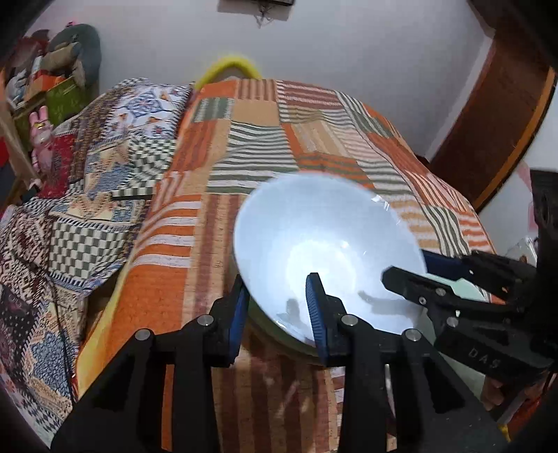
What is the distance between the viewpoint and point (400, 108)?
1435mm

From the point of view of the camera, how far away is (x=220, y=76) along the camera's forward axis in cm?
104.2

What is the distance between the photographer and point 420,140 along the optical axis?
1768mm

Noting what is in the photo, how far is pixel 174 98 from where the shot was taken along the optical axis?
1.464 ft

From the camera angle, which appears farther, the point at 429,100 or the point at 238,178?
the point at 429,100

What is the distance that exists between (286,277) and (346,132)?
0.43 m

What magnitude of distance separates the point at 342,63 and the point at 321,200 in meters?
1.46

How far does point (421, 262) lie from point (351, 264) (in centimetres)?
6.3

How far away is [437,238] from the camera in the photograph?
24.8 cm

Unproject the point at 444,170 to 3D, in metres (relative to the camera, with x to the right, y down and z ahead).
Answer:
(1.721, -0.572, 1.691)

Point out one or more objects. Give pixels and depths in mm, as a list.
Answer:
- bed (314,114): 516 mm

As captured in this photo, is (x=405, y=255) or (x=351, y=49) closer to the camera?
(x=405, y=255)

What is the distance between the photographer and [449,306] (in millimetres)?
84

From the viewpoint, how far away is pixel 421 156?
196.4 cm

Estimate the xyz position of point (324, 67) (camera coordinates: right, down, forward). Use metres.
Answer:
(0.294, -1.043, 1.115)

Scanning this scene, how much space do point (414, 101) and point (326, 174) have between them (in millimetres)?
1847

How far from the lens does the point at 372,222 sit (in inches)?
7.01

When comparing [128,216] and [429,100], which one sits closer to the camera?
[128,216]
